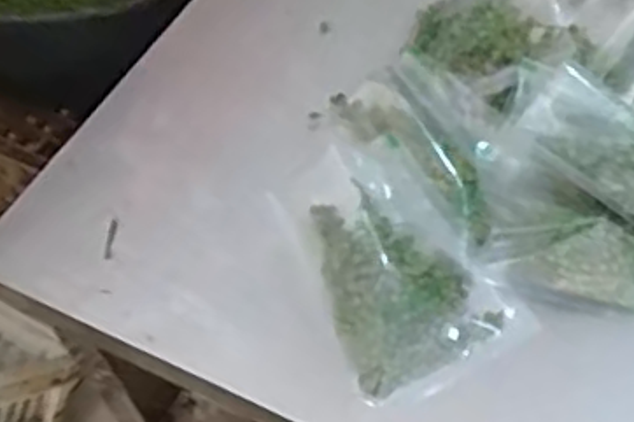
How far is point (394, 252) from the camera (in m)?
0.52
